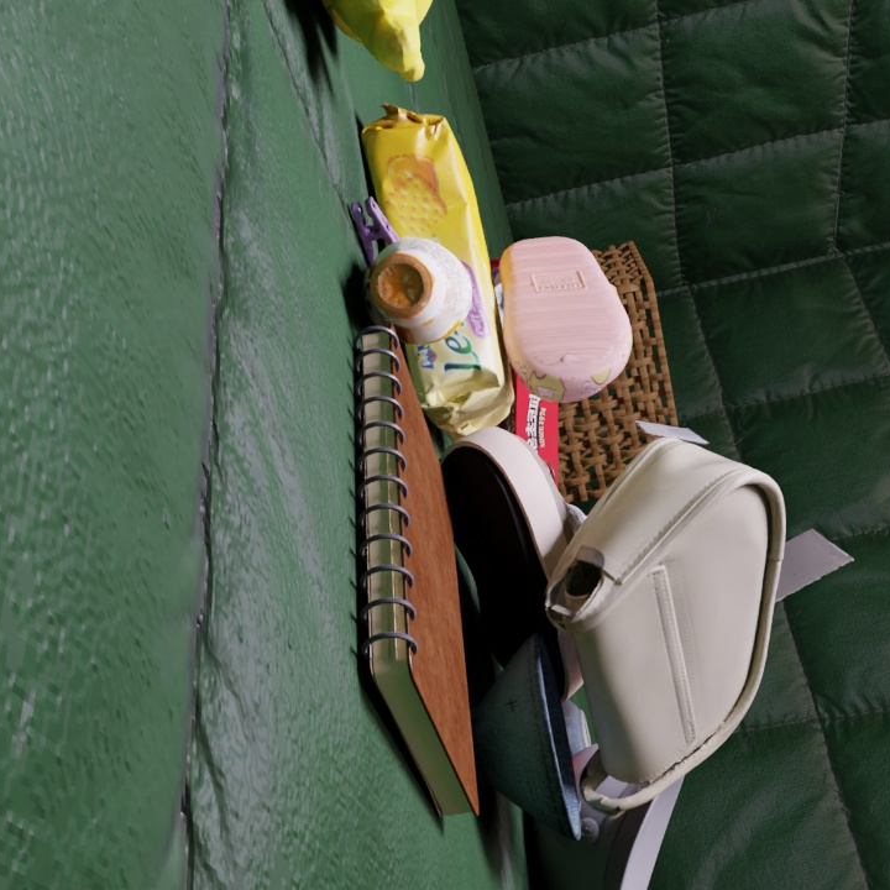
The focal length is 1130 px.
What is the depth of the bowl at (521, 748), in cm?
75.7
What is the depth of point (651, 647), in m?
0.721
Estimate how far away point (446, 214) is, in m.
0.816
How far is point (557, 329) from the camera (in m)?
0.829
